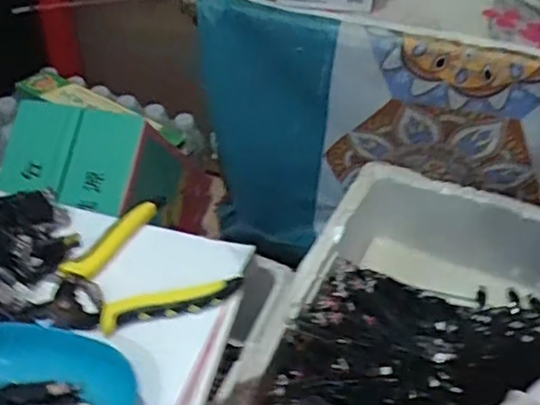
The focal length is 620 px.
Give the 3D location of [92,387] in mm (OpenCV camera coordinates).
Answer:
(-113, 118, 399)

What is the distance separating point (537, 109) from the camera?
0.763 m

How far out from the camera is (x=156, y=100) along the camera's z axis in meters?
1.145

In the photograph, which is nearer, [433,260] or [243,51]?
[243,51]

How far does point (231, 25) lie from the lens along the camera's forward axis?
0.768 m

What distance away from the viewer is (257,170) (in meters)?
0.941

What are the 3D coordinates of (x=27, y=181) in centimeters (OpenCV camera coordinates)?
(-27.1, -2.3, 70.1)

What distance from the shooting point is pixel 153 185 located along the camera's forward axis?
737 millimetres

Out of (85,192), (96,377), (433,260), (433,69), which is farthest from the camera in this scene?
(433,260)

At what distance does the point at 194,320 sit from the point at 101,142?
322 millimetres

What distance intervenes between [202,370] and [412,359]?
0.302 metres

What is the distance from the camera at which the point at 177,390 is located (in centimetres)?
41.2

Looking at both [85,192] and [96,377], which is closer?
[96,377]

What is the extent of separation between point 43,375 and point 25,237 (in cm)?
11.2

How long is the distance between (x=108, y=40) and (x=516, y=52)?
661mm

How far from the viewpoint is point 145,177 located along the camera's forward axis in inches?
28.46

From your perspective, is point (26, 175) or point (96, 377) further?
point (26, 175)

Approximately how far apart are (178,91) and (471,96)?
1.763 ft

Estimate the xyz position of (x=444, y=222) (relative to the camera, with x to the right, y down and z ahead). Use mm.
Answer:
(247, 28, 878)

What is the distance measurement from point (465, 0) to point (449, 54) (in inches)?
5.98

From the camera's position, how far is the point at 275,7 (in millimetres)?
749

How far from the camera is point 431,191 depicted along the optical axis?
2.818 ft

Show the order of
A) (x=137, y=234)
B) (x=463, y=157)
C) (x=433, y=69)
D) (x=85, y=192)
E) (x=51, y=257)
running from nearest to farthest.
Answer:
(x=51, y=257), (x=137, y=234), (x=85, y=192), (x=433, y=69), (x=463, y=157)
